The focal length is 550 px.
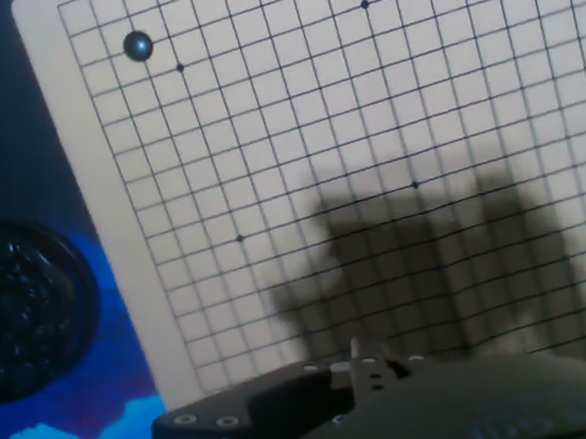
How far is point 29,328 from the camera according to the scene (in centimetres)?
40.0

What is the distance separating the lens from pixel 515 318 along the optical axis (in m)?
0.443

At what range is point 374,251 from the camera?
1.422 ft

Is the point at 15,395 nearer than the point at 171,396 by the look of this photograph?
Yes

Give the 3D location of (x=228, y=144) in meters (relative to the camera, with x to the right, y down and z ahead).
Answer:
(-0.049, -0.057, 0.419)

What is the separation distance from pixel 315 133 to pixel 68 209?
0.659ft

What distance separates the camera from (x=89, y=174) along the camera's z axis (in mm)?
424

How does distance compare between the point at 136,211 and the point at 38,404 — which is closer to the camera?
the point at 136,211

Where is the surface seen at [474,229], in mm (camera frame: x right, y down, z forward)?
(140, 8, 430)

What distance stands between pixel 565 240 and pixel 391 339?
154 mm

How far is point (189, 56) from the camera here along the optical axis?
1.340 ft

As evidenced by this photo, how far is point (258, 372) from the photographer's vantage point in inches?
17.78

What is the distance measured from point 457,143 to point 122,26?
0.263m

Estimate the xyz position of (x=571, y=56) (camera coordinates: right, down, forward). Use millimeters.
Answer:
(202, -118, 407)

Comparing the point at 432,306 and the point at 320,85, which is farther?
the point at 432,306

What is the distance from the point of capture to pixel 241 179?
16.69 inches

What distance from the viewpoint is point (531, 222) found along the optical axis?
0.429 meters

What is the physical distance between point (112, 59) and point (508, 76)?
0.292 metres

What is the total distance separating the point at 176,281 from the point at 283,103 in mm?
163

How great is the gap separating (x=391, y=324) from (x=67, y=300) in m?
0.247

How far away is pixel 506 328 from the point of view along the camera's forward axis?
1.459 ft
